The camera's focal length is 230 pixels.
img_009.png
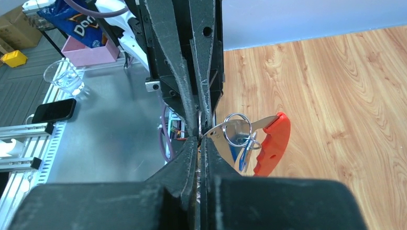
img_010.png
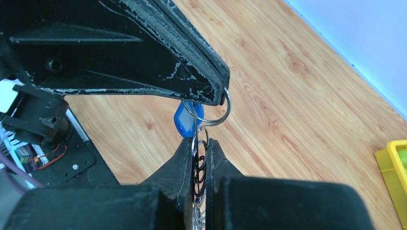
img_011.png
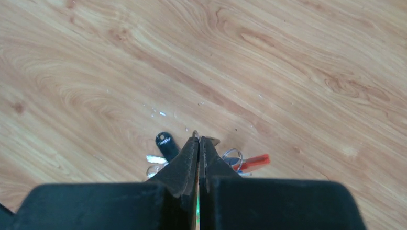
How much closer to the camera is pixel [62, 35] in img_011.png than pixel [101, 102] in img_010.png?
0.188 m
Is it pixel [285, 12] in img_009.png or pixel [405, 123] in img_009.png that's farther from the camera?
Pixel [285, 12] in img_009.png
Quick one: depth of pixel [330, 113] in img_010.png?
Approx. 0.601 m
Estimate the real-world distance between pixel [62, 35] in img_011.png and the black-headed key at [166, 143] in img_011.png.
Approx. 0.213 m
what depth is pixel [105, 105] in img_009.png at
Approx. 0.703 m
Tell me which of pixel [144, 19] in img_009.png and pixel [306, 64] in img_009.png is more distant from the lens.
Pixel [306, 64] in img_009.png
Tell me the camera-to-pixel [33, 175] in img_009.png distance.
Approx. 0.616 m
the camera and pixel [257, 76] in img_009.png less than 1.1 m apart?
Yes
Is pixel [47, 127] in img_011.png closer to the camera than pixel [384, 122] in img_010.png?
Yes
